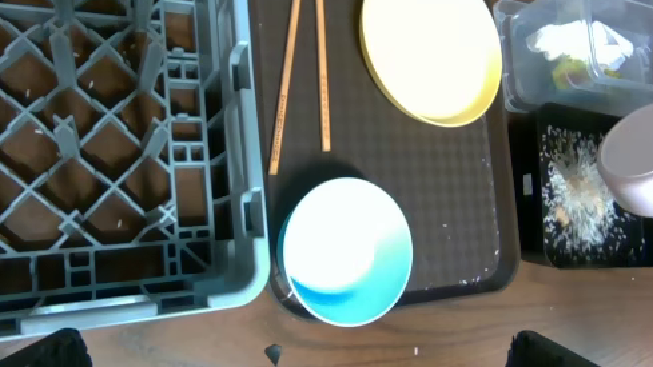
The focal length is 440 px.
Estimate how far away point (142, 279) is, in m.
0.319
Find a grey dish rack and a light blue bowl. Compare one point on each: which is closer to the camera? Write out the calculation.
Grey dish rack: at (8, 288), depth ≈ 28.7 cm
Light blue bowl: at (346, 243), depth ≈ 39.8 cm
Compare the depths: 28.7 < 39.8
Closer: grey dish rack
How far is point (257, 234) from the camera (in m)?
0.274
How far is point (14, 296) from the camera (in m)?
0.284
